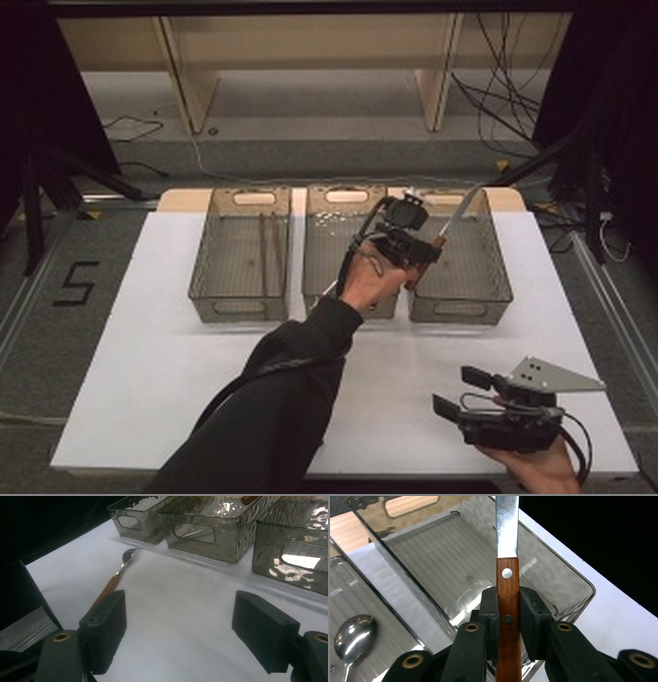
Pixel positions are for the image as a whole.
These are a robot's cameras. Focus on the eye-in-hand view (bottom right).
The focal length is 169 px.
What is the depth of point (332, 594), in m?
0.203
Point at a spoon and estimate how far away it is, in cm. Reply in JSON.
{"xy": [354, 637], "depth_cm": 18.2}
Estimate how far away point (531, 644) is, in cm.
7.6
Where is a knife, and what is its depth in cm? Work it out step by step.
Pixel: (507, 572)
Edge pixels: (496, 589), (519, 589)
Size in pixels = 519 - 496 = 23 px
Actual size ≈ 1.2 cm
Distance = focal length · actual size / size in pixels = 169 · 1.2 / 23 = 8.8 cm
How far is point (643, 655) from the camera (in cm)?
5.7
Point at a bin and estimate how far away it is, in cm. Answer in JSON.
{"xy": [446, 554], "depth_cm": 26.6}
